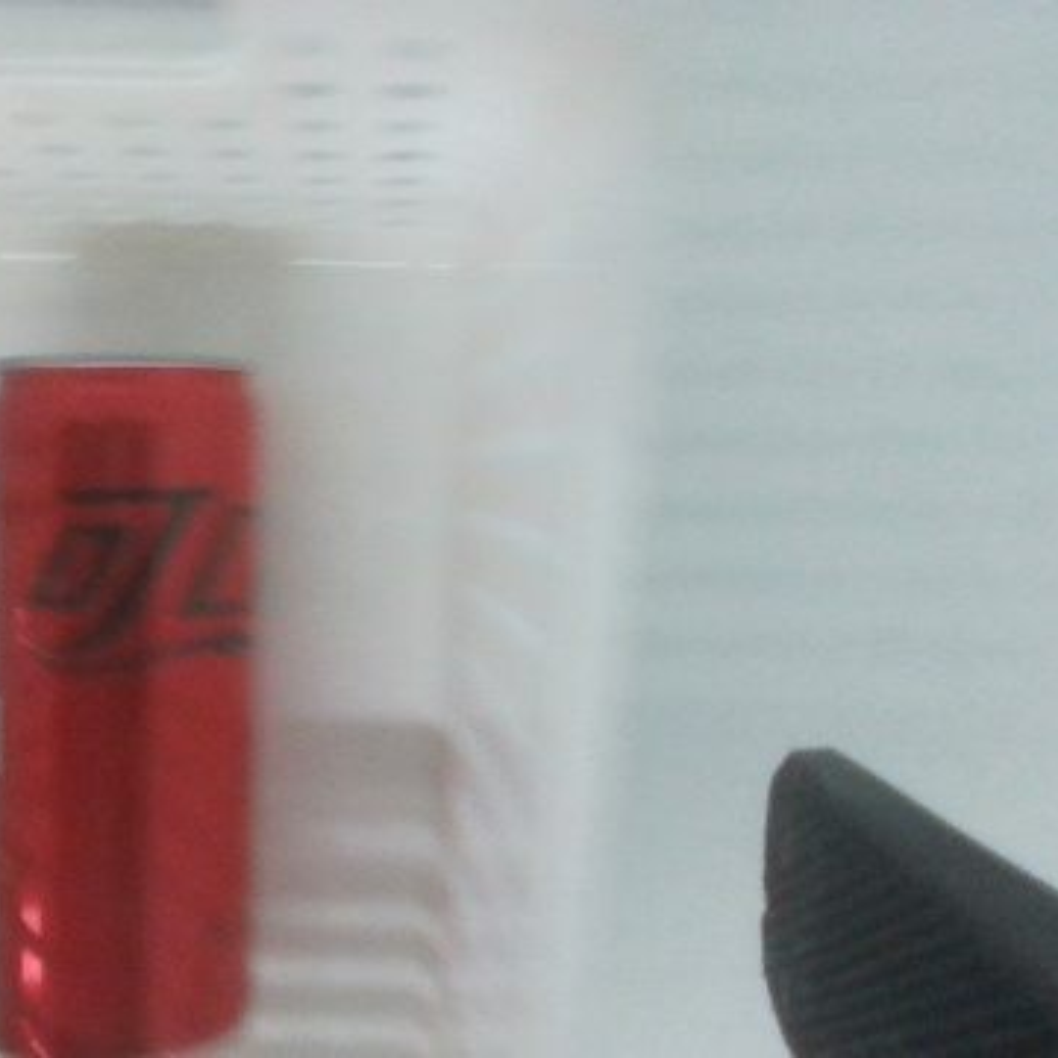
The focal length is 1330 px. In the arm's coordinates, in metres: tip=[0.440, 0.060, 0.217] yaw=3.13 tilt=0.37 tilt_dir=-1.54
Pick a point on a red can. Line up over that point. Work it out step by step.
Red can: at (121, 480)
Spot straight below the gripper: (372, 670)
Error right in the picture ~ -0.044 m
Error up in the picture ~ 0.042 m
Picture right, in the arm's axes = (cos(yaw), sin(yaw)) = (cos(3.13), sin(3.13)) = (-1.000, 0.012)
Picture up, in the arm's axes = (-sin(yaw), cos(yaw)) = (-0.012, -1.000)
Move = error right * picture right + error up * picture up = -0.044 * (-1.000, 0.012) + 0.042 * (-0.012, -1.000) = (0.043, -0.043) m
Target = tip + move = (0.440, 0.060) + (0.043, -0.043) = (0.483, 0.017) m
Distance to move = sqrt(0.043**2 + (-0.043)**2) = 0.061 m
Lined up already (within 0.02 m)? 0.061 >= 0.02, so no
